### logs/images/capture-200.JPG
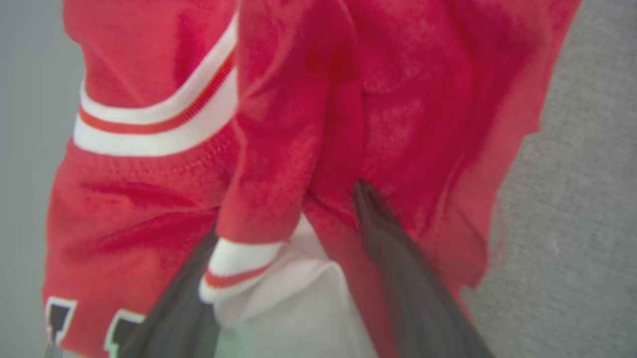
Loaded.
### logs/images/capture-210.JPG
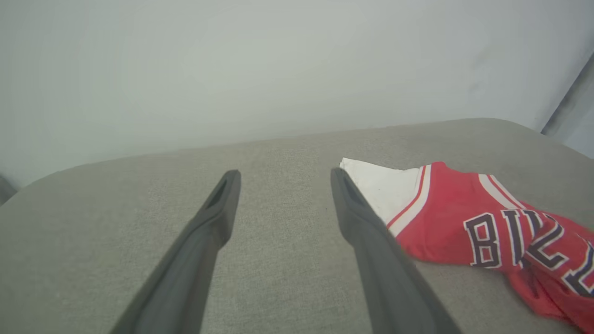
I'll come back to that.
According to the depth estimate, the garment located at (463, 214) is 23.2cm from the camera.
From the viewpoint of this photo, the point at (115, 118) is 54.0cm away.
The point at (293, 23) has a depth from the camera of 51.0cm.
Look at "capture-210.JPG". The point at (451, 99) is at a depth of 73.2cm.
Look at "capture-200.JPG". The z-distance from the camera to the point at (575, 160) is 9.2cm.
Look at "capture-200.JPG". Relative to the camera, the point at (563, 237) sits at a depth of 9.3cm.
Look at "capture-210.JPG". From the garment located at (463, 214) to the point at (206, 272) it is 26.0cm.
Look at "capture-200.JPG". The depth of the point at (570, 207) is 9.2cm.
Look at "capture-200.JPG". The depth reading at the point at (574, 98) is 9.3cm.
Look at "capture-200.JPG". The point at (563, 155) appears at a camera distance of 9.3cm.
